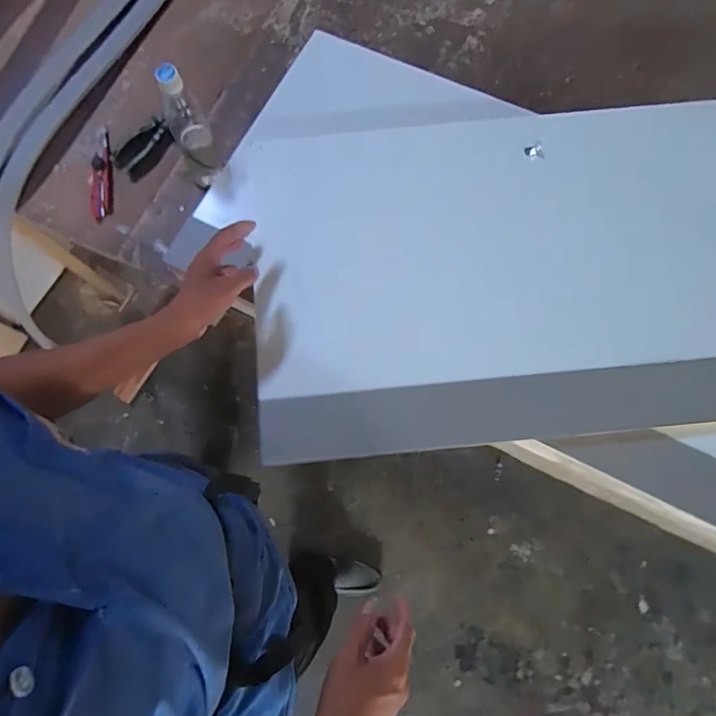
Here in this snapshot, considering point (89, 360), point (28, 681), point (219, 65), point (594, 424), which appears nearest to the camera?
point (28, 681)

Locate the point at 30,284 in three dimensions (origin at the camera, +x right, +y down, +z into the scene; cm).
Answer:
(-106.1, -23.9, 139.0)

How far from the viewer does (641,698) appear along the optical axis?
122.4cm

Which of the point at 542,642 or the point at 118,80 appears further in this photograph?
the point at 542,642

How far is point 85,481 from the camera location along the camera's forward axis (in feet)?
0.944

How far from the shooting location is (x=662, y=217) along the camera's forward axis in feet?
2.012

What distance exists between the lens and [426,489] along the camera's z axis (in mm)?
1314

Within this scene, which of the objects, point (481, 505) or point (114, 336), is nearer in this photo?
point (114, 336)

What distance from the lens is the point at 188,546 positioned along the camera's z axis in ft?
1.225

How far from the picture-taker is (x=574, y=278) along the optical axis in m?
0.684

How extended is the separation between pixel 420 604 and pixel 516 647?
11.04 inches

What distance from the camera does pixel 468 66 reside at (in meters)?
0.784

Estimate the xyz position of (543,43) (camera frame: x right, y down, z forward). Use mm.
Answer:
(331, -563, 807)

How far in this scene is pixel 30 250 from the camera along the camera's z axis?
1.351 meters

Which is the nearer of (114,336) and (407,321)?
(114,336)

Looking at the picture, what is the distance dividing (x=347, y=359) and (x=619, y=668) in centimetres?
120.4

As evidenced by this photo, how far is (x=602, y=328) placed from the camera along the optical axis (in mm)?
677

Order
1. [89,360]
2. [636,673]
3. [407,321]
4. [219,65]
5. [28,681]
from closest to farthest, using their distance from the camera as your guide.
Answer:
[28,681]
[89,360]
[407,321]
[219,65]
[636,673]

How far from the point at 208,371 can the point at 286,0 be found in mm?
1001

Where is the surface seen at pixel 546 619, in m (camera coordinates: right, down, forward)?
(0.524, 0.733, 1.259)

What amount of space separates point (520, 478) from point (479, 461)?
0.122m

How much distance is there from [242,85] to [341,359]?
1.722 feet

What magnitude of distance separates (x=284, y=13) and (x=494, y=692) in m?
1.675
